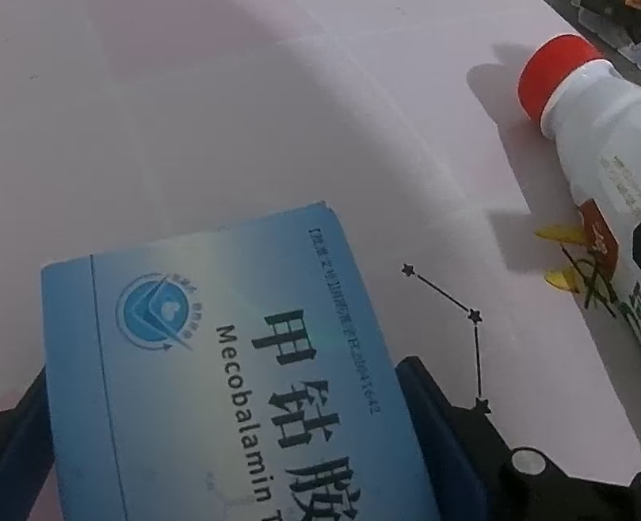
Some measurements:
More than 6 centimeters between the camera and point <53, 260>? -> Yes
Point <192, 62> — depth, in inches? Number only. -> 7.1
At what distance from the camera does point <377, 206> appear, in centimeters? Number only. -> 15.9
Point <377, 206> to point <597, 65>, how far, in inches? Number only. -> 4.0
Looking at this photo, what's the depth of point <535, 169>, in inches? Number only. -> 7.1
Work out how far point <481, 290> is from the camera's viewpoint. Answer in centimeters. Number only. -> 14.9
